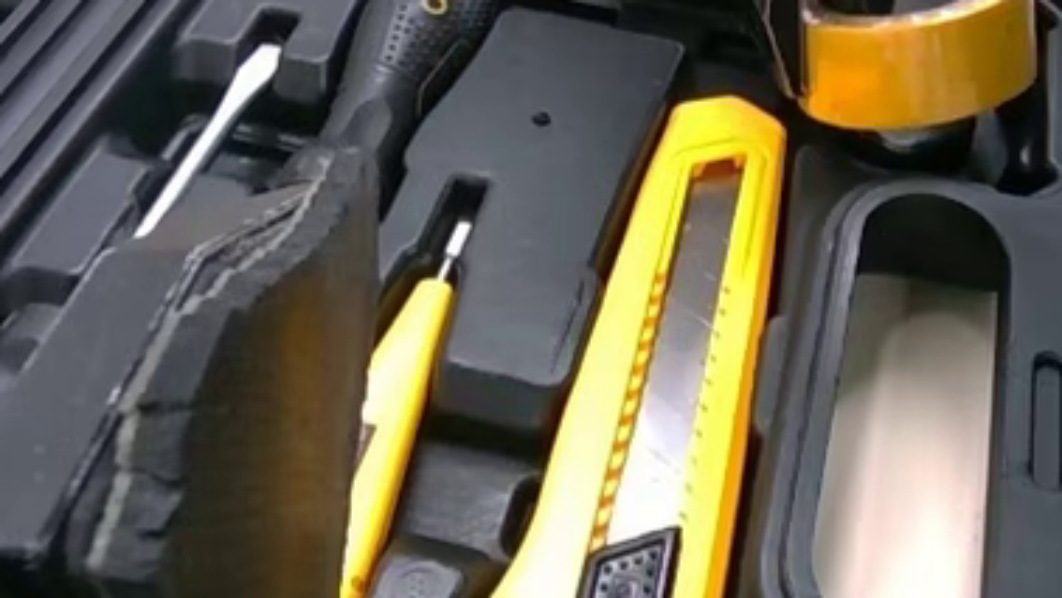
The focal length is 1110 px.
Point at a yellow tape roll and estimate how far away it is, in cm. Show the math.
Pixel: (951, 54)
Edge pixels: (807, 42), (1035, 42)
Apparent size = 1035 − 807 = 228 px
Real size ≈ 4.2 cm
Depth = focal length × real size / apparent size = 1110 × 4.2 / 228 = 20.4 cm
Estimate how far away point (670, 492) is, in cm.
16.8
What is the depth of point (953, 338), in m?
0.208
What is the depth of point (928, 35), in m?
0.196
